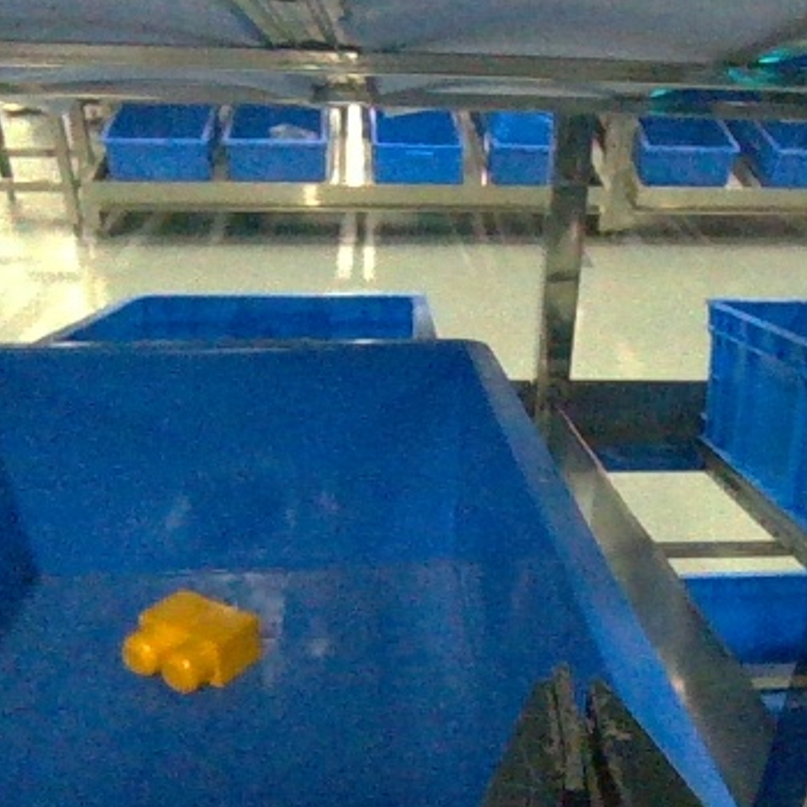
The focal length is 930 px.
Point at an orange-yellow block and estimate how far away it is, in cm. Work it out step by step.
Pixel: (197, 639)
Edge pixels: (138, 624), (249, 664)
Size in the image = √((249 - 138)² + (664 - 624)²) = 118 px
Actual size ≈ 7.0 cm
Depth = focal length · actual size / size in the image = 930 · 7.0 / 118 = 55.2 cm
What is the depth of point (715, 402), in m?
1.06
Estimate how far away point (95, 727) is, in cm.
51.2
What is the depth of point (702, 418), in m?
1.11
